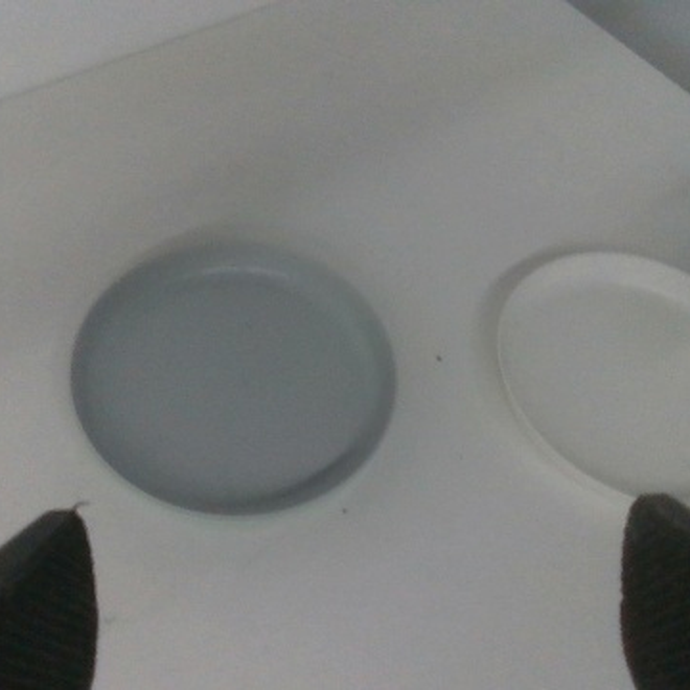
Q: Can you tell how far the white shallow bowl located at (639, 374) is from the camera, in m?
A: ~0.574 m
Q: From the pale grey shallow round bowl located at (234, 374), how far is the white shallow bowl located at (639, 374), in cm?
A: ~26.5 cm
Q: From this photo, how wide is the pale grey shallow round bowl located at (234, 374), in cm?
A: ~19.2 cm
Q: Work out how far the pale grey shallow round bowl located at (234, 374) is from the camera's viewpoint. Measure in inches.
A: ~21.0 in
